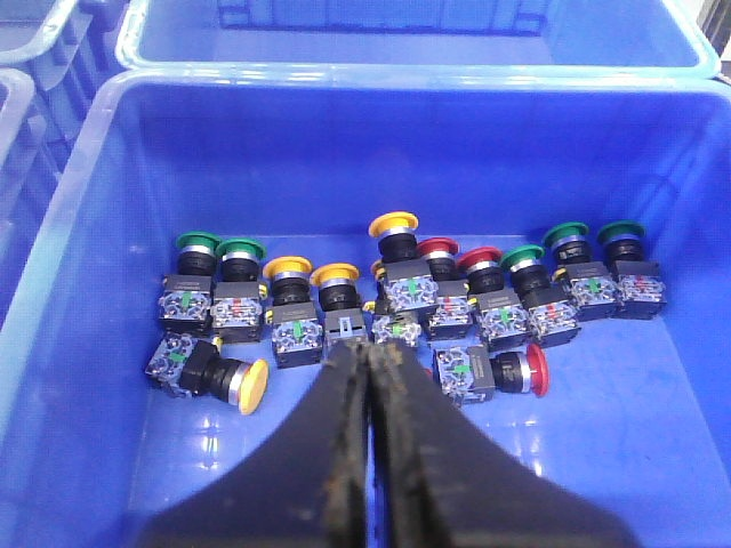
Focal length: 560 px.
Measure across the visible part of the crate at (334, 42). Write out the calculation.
Real size ≈ 42.4 cm
Edges: (118, 43), (708, 43)
Size in the image = 708 - 118 = 590 px
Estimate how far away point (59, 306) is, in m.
0.271
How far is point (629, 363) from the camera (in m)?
0.431
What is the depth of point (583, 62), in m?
0.584
